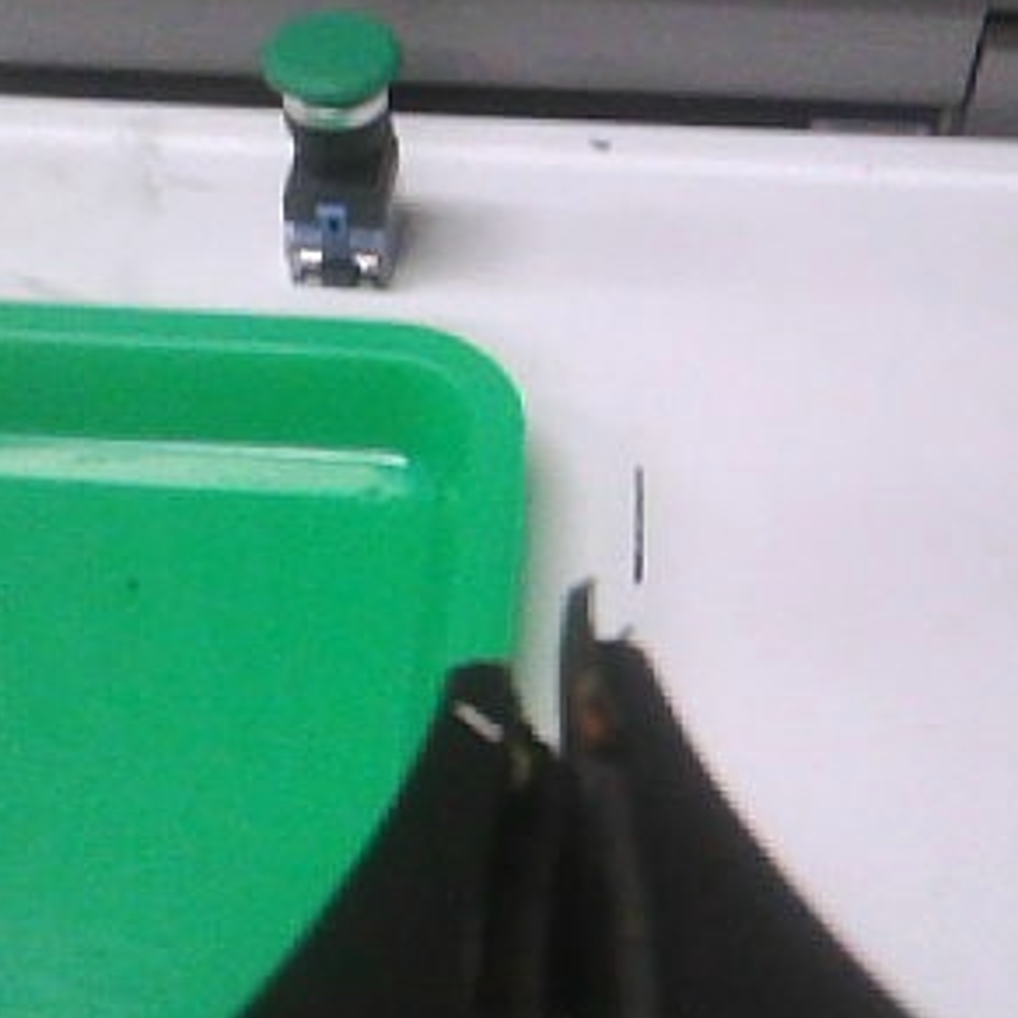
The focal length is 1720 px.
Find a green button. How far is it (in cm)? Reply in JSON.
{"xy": [334, 61], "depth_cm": 46.1}
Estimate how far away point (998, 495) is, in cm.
45.4
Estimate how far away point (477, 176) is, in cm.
54.2
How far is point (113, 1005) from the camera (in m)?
0.35
